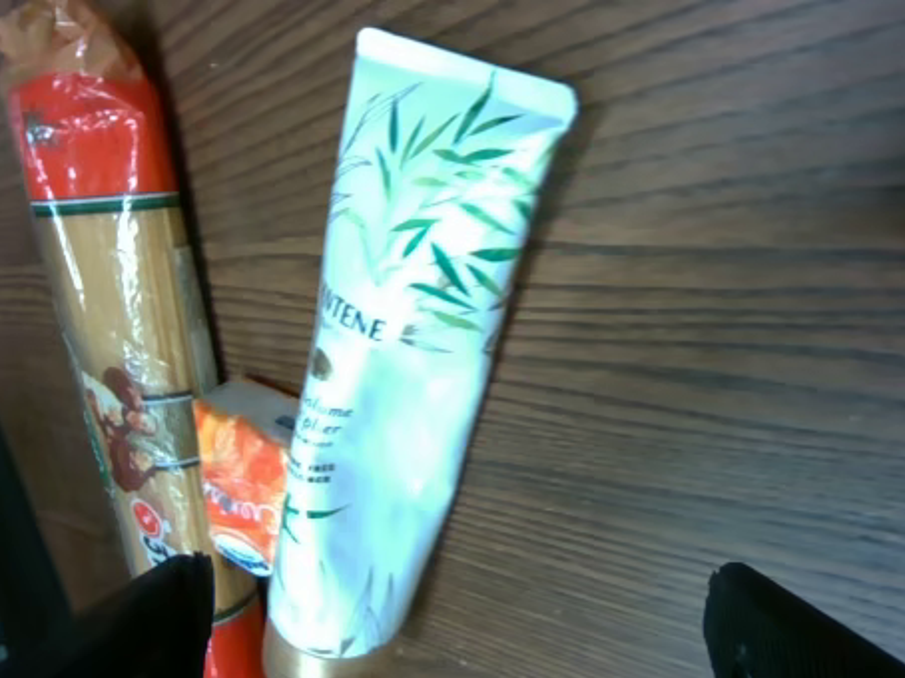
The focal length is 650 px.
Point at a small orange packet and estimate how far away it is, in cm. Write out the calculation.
Location: (248, 411)
Opposite edges: (226, 557), (248, 381)
Size in the image = sqrt((248 - 226)**2 + (557 - 381)**2) = 177 px
Actual size ~ 7.0 cm
Depth = focal length * actual size / size in the image = 650 * 7.0 / 177 = 25.7 cm
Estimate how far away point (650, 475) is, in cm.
17.4
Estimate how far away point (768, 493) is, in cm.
15.8
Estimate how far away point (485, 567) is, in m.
0.220
